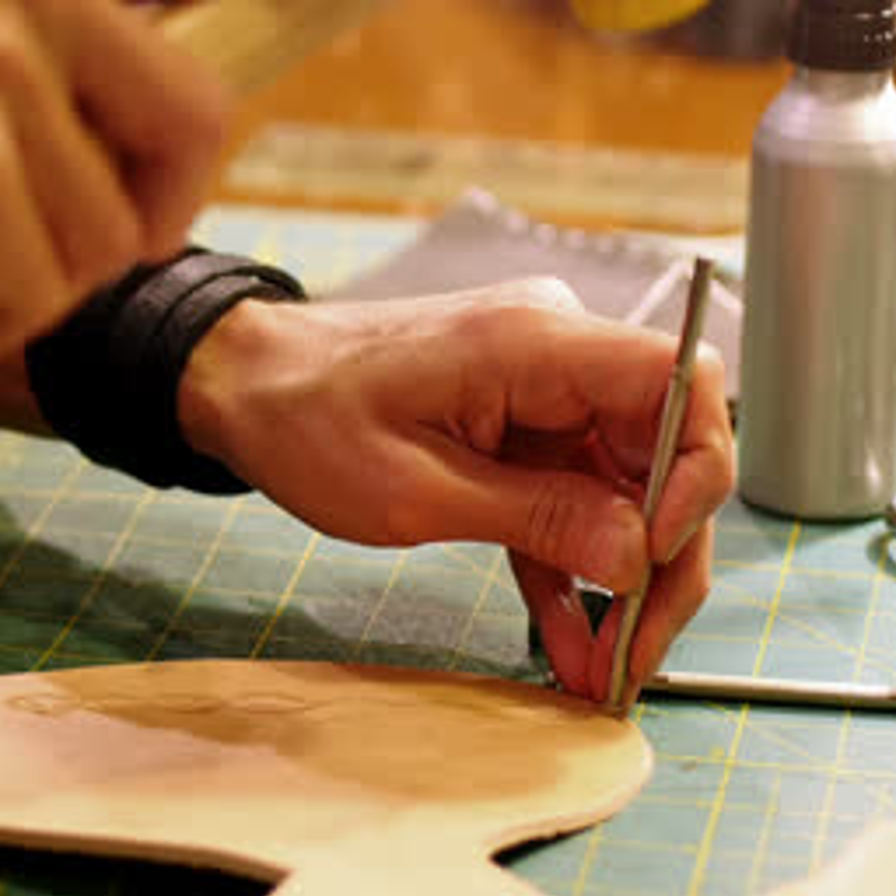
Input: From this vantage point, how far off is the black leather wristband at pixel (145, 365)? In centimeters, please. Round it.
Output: 73 cm
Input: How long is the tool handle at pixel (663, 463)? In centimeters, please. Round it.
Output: 11 cm
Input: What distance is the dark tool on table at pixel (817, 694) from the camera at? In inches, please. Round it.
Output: 27 in
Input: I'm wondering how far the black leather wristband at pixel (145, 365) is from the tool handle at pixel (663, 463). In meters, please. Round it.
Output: 0.15 m
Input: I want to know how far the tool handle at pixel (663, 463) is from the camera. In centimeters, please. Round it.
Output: 66 cm
